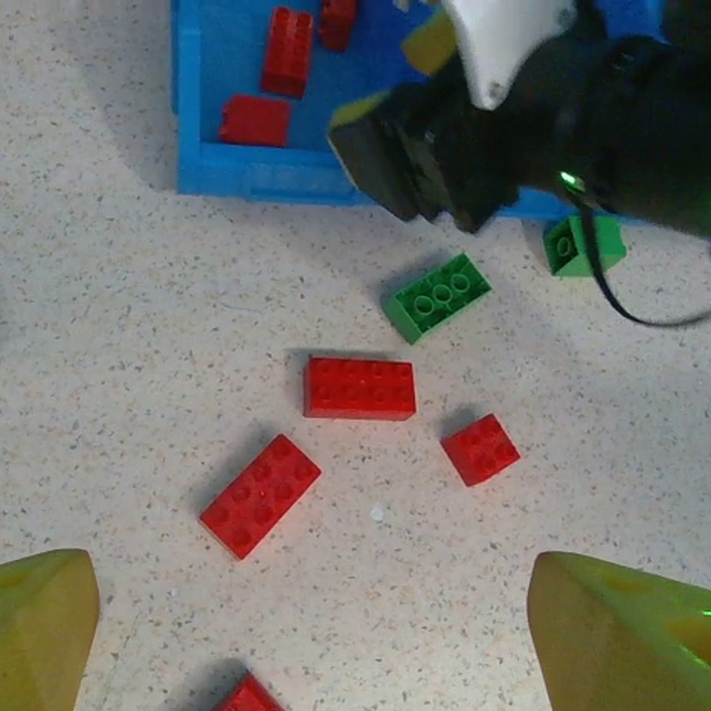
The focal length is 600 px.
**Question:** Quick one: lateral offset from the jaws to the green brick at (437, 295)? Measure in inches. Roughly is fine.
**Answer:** That's 3 inches right.

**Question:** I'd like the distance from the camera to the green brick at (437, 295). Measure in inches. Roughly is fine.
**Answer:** The depth is 15 inches.

